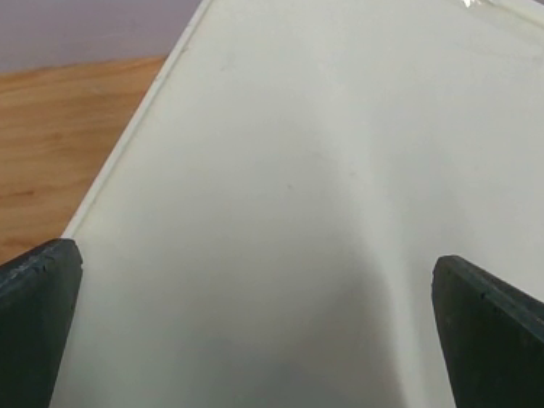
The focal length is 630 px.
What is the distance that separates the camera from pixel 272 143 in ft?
0.575

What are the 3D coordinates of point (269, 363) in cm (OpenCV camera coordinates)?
(-0.1, 3.9, 15.4)

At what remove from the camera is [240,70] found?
7.19 inches

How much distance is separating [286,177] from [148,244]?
4.2 centimetres

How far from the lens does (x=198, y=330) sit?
153 mm

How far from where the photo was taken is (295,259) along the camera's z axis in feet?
0.539

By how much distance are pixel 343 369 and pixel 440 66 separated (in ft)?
0.334

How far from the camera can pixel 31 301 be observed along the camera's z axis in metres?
0.119

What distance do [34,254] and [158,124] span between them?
5.5 cm

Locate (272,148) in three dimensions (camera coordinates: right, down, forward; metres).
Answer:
(0.000, -0.015, 0.174)

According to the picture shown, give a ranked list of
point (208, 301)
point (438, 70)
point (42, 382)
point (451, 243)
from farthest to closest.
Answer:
point (438, 70), point (451, 243), point (208, 301), point (42, 382)

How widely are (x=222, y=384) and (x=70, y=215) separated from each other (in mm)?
280

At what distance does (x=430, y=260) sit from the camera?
0.568 feet

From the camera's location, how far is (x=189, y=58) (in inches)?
6.97

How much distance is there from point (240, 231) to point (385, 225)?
0.041 metres

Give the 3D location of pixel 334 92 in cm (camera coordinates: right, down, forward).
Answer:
(1.8, -3.3, 18.7)

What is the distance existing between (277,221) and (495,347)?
70 millimetres

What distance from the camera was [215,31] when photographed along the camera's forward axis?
0.611ft

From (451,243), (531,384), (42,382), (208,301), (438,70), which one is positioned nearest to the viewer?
(531,384)

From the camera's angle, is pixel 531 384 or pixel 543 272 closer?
pixel 531 384

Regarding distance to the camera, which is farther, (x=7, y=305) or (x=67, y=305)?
(x=67, y=305)

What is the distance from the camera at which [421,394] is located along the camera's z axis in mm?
159

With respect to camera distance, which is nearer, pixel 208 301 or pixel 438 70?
pixel 208 301
